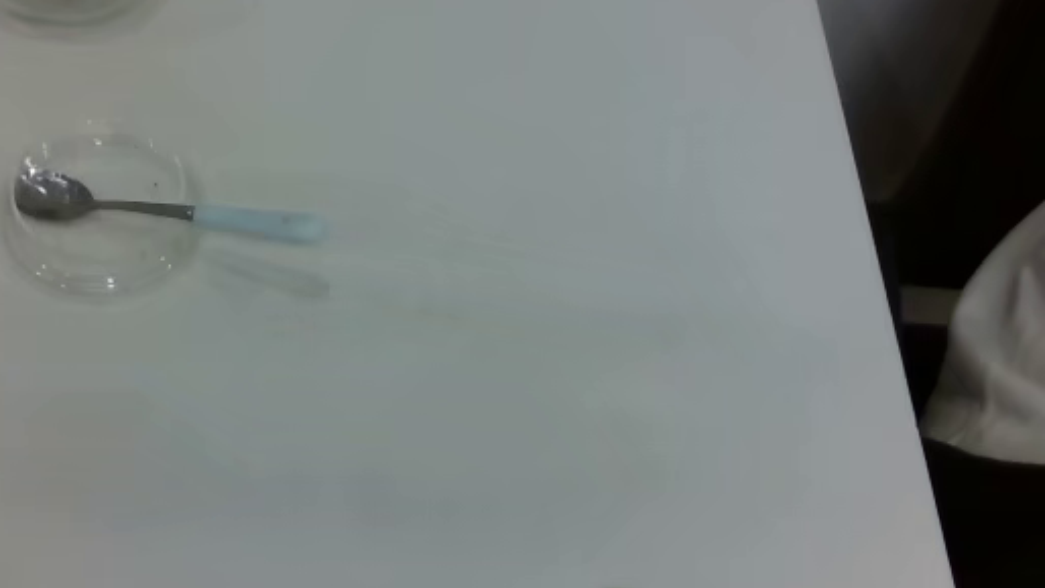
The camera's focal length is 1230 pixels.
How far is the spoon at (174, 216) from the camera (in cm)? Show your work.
Real size ≈ 13.7 cm
Edges: (15, 190), (320, 240)
Apparent size = sqrt((320 - 15)^2 + (240 - 190)^2) = 309 px
Distance = focal length * real size / apparent size = 1230 * 13.7 / 309 = 54.5 cm
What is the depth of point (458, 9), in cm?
63.7
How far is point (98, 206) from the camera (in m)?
0.56
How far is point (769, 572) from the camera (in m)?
0.49
